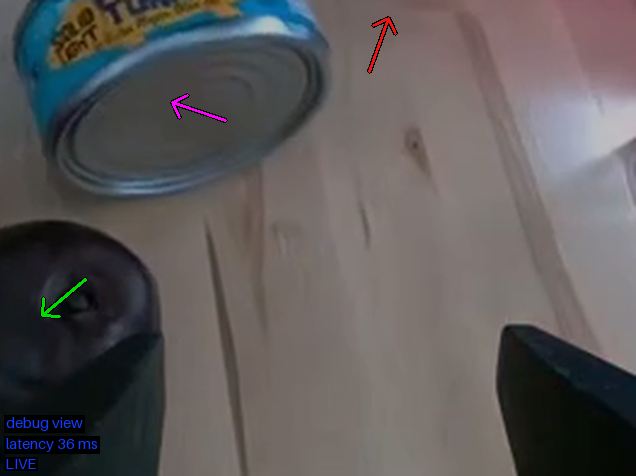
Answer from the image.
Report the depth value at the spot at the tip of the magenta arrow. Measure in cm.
Looks like 19.3 centimeters.
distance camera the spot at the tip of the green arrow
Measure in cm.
It's 17.5 centimeters away.
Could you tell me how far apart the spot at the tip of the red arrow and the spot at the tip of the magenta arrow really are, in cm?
Straight line: 15.5 centimeters.
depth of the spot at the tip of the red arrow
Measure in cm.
Roughly 32.3 centimeters from the viewpoint.
